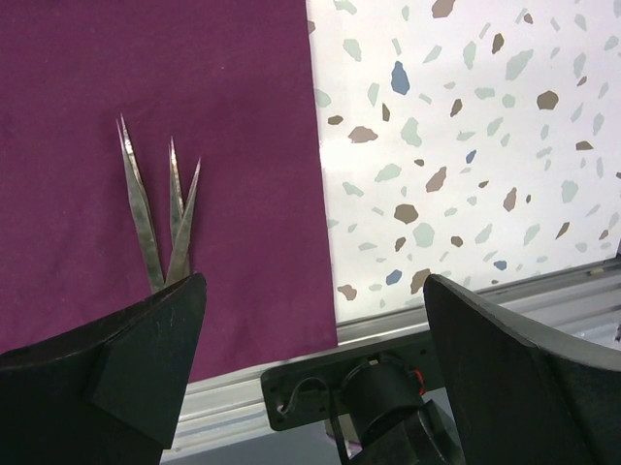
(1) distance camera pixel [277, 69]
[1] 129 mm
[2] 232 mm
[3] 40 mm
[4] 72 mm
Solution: 2
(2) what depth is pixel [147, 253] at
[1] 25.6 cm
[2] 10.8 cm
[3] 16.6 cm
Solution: 1
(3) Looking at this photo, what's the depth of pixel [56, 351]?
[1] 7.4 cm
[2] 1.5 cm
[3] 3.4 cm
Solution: 1
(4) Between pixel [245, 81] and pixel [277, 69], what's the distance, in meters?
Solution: 0.020 m
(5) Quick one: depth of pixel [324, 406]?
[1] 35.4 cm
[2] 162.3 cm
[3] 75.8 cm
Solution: 1
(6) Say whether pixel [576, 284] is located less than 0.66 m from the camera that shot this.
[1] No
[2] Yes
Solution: 2
